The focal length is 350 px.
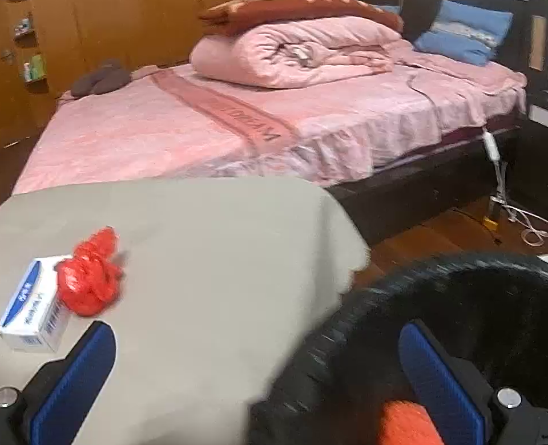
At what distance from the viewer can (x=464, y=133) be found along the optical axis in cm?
108.7

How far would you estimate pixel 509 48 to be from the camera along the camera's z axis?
1.178 m

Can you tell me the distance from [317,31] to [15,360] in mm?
1190

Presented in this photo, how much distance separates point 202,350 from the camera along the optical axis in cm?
25.0

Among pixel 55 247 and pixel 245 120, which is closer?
pixel 55 247

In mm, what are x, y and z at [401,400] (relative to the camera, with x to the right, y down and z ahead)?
(114, 157, 267)

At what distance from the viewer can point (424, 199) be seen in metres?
1.120

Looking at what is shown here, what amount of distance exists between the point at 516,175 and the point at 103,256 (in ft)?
4.854

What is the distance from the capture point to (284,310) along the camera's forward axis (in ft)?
0.920

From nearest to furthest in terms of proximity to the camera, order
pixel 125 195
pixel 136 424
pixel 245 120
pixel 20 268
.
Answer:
pixel 136 424 → pixel 20 268 → pixel 125 195 → pixel 245 120

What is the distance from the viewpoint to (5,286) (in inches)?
12.69

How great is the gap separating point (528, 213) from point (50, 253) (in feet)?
5.000

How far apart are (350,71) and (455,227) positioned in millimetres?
671

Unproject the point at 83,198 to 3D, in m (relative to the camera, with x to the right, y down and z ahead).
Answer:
(-0.290, -0.037, 0.476)

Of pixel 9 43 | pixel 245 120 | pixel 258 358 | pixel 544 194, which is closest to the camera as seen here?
pixel 258 358

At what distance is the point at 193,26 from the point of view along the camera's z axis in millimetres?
2844

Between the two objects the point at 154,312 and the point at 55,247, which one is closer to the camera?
the point at 154,312

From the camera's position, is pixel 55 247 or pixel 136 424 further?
pixel 55 247

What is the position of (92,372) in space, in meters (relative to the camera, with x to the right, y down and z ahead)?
(-0.053, 0.044, 0.087)

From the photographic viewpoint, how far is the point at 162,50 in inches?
111.65

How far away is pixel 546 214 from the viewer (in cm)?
109.5

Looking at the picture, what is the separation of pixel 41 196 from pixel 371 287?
1.788 feet

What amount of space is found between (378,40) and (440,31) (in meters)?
0.496
